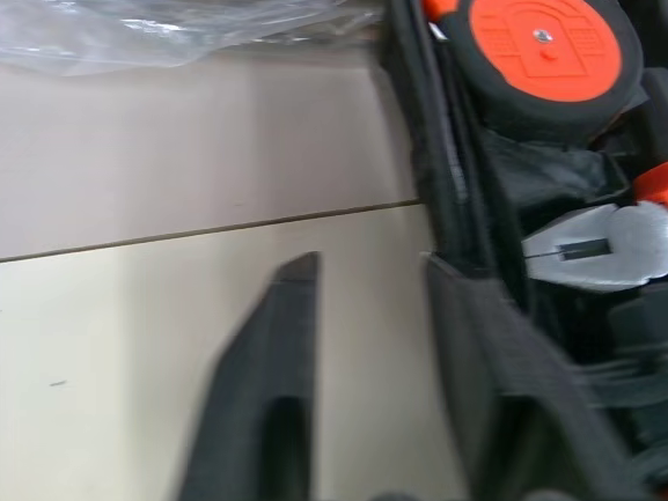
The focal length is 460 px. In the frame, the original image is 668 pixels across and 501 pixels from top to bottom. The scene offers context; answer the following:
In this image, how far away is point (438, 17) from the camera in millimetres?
113

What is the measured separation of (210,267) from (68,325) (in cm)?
3.6

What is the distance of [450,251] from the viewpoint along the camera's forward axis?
9.2cm

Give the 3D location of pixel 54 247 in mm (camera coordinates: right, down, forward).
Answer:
(-72, -1, 116)

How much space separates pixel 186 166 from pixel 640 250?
0.384ft

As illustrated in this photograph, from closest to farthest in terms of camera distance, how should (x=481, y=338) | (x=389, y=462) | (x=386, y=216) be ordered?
(x=481, y=338) → (x=389, y=462) → (x=386, y=216)

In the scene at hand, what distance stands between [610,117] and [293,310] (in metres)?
0.092

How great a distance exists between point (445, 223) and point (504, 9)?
0.213 ft

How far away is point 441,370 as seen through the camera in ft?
0.284

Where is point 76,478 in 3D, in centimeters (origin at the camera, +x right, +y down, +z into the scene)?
(-5.4, 4.8, 9.6)

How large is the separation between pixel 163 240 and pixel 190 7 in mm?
75

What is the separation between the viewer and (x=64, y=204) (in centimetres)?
12.1

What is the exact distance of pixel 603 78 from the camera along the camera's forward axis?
0.362 ft

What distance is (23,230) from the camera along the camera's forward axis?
117mm

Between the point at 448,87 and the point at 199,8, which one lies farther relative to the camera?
the point at 199,8

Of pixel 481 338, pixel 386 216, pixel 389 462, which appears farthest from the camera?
pixel 386 216

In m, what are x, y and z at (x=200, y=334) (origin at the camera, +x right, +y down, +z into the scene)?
(-0.033, 0.021, 0.112)

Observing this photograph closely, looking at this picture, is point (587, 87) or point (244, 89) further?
point (244, 89)

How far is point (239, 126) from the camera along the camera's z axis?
0.134 m

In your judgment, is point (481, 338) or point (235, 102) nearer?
point (481, 338)

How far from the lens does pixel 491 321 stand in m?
0.070

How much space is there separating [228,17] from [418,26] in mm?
63

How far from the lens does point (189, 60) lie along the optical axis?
0.138 meters
